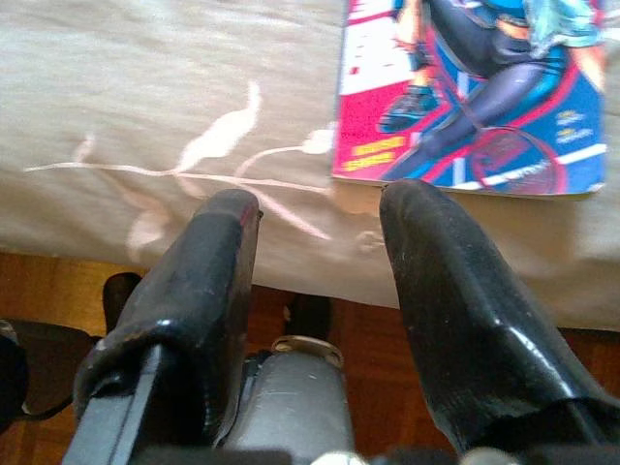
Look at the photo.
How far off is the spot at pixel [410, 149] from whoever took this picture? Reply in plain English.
Approximately 22.0 centimetres.

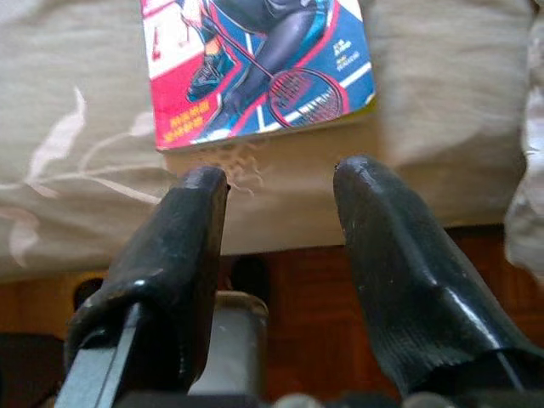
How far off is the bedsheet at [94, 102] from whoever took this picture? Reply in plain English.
Approximately 23.1 centimetres.

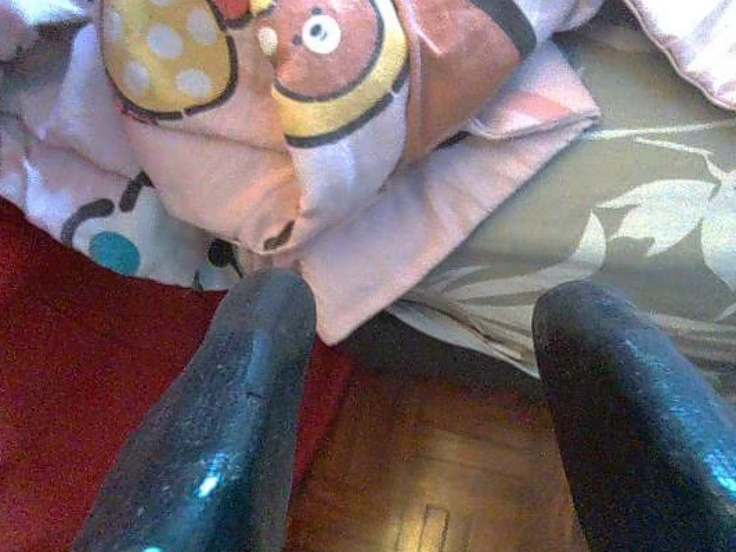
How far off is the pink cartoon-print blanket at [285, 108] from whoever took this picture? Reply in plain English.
Approximately 19.9 centimetres.

